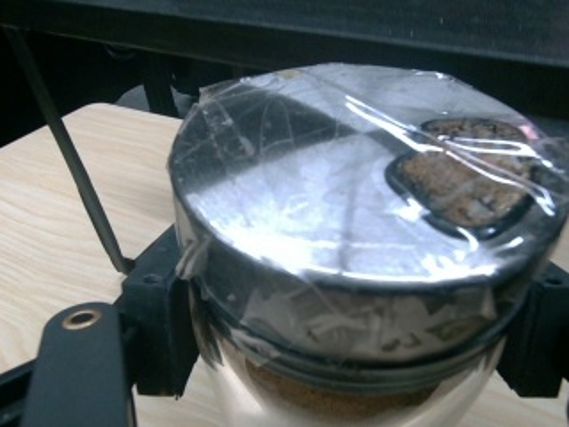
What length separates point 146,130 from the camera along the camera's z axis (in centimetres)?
51.7

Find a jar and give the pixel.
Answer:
[361, 258]

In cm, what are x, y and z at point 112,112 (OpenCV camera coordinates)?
(-24.7, -14.5, 56.5)

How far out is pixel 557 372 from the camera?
0.242 feet

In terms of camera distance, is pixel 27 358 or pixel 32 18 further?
pixel 27 358

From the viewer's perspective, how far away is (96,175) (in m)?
0.434

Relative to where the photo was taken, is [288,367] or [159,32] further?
[159,32]

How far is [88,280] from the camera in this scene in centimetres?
30.7

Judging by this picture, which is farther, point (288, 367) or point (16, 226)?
point (16, 226)

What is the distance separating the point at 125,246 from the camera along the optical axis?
1.123ft

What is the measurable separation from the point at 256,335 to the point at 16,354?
10.80 inches

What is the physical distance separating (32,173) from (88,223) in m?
0.127

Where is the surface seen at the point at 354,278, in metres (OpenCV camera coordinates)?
(0.009, 0.008, 0.050)

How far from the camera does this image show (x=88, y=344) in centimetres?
6.2

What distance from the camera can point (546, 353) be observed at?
0.074 m

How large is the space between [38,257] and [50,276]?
30mm

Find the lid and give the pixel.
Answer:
[340, 200]

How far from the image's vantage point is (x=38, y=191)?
0.401 m
